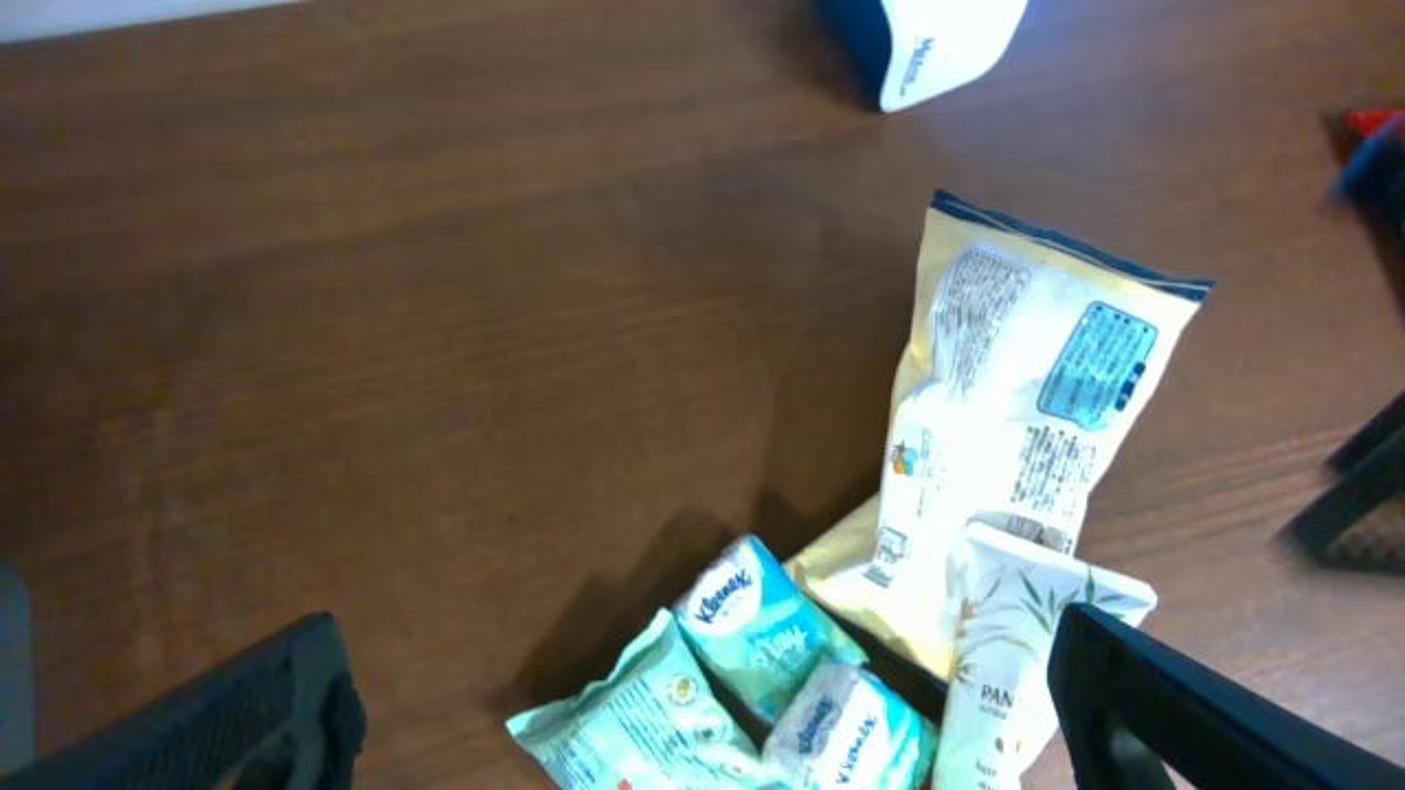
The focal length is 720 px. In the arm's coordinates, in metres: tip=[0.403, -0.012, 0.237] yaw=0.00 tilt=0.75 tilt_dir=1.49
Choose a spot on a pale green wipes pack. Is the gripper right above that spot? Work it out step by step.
Pale green wipes pack: at (646, 734)
Where the gripper would land: (662, 623)
Error right in the image ≈ -0.005 m
Error up in the image ≈ -0.043 m
Image right, in the arm's axes = (cos(yaw), sin(yaw)) = (cos(0.00), sin(0.00)) = (1.000, 0.000)
Image up, in the arm's axes = (-sin(yaw), cos(yaw)) = (0.000, 1.000)
Move = error right * image right + error up * image up = -0.005 * (1.000, 0.000) + (-0.043) * (0.000, 1.000) = (-0.005, -0.043) m
Goal = tip + move = (0.403, -0.012) + (-0.005, -0.043) = (0.398, -0.055) m
Distance to move = sqrt((-0.005)^2 + (-0.043)^2) = 0.043 m
Lined up (within 0.02 m)? 0.043 >= 0.02, so no
